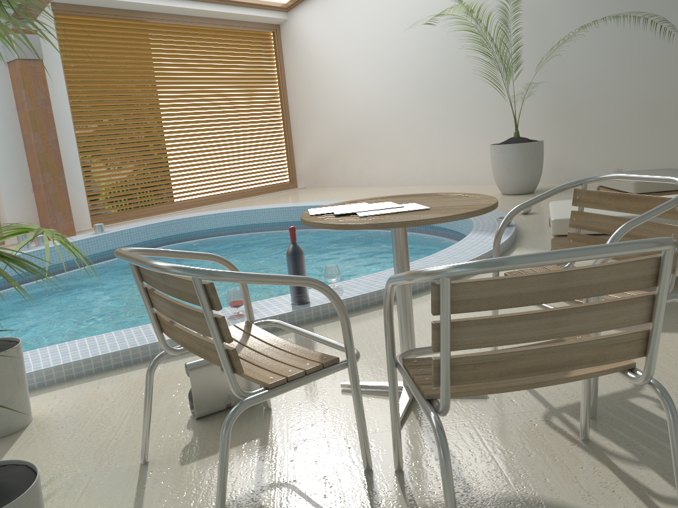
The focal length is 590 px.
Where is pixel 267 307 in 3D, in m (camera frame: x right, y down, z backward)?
(-0.40, 0.30, -3.27)

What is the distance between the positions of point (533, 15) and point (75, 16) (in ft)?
20.6

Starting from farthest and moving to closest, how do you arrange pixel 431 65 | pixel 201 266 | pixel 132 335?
pixel 431 65, pixel 201 266, pixel 132 335

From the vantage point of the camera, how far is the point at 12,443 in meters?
2.15

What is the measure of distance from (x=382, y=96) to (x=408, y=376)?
8.65 metres

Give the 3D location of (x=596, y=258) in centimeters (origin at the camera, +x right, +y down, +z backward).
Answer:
(51, 1, -116)

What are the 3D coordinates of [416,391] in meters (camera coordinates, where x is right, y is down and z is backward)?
(0.19, 0.34, -1.46)

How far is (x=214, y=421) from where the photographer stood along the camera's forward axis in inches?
85.4

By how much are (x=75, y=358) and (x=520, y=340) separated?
2.21m

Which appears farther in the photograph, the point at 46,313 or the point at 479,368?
the point at 46,313

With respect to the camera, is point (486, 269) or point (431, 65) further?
point (431, 65)

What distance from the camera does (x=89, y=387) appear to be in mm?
2607

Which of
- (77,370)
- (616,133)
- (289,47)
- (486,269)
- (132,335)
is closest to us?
(486,269)

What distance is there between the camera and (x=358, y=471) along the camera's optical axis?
1767 mm

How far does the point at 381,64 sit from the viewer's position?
955 cm

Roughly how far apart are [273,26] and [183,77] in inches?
84.6

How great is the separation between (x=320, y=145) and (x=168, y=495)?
9.42 metres

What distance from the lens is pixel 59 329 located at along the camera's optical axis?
174 inches

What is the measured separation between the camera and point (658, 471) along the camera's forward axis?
1.63m

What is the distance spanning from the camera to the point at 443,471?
128 centimetres

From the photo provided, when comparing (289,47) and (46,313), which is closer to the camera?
(46,313)

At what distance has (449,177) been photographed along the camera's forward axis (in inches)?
362

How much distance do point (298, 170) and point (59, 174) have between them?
4.79 m
